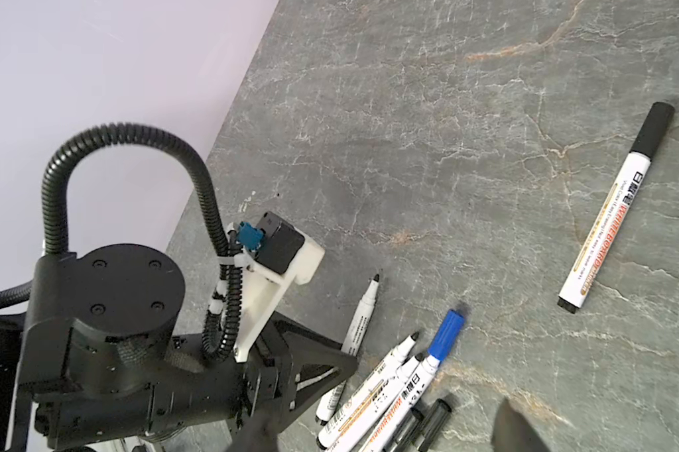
Prompt: To tow the black cap at pixel column 650, row 137 further from the centre of the photo, which side of it should the rope be tied to, right or left?
Response: right

Prompt: Dragging the black cap at pixel column 650, row 137 to the right in the image: away from the centre or toward the centre?
Response: away from the centre

